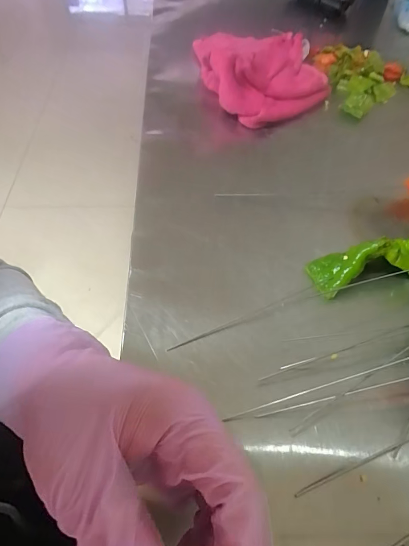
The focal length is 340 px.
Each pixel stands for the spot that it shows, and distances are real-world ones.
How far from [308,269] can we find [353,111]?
9.17 inches

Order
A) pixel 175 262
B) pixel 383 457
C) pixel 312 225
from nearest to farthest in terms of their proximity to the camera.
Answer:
pixel 383 457, pixel 175 262, pixel 312 225

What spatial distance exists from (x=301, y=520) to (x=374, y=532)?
0.126 feet

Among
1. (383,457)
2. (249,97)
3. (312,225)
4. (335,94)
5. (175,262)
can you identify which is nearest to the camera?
(383,457)

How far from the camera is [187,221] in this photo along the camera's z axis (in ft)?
0.99

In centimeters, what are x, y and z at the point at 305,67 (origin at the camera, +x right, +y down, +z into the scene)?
(12.4, -25.3, 41.9)

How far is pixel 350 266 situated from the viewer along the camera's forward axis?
25.8 centimetres

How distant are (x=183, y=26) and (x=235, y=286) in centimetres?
48.4

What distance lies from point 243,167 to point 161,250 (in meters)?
0.14

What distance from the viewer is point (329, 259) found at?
0.27 m

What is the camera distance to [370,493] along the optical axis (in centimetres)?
19.0

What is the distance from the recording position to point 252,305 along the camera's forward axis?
0.25 meters

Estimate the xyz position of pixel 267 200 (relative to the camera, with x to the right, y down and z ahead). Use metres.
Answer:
(0.060, -0.068, 0.321)

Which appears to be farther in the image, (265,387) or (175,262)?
(175,262)

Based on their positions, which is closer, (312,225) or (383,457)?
(383,457)

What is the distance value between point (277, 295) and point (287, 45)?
1.285 ft

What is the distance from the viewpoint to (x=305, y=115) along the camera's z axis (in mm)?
389

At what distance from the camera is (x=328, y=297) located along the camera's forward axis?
10.42 inches

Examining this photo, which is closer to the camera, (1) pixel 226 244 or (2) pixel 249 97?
(1) pixel 226 244

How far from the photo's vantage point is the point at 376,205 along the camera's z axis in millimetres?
334

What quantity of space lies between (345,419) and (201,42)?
46.9 cm

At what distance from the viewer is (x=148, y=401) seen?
0.13 meters

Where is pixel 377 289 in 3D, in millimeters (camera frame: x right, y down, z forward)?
(140, 14, 275)
